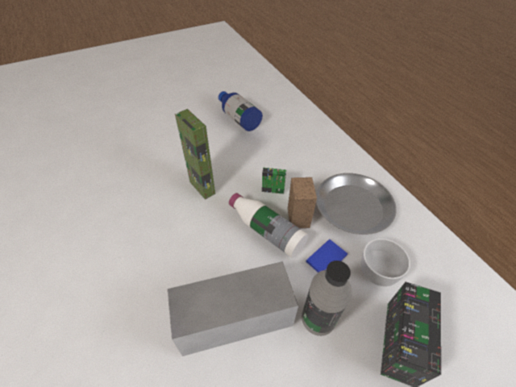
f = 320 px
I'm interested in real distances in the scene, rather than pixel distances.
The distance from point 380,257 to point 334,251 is 8.4 cm.
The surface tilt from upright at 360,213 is 90 degrees.
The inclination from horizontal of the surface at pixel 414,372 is 90 degrees.
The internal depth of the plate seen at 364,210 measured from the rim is 1.7 cm.
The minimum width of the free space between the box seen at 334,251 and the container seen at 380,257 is 2.4 cm.
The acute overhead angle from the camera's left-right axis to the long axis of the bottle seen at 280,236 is 41 degrees.
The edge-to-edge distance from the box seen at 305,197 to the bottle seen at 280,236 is 0.7 cm.
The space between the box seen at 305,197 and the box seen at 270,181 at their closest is 3.9 cm.
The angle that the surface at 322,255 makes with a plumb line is 90 degrees.
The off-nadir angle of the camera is 41 degrees.
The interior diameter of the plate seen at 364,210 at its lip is 15.6 cm.
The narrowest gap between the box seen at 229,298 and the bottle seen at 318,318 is 1.7 cm.
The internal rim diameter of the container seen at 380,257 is 7.3 cm.
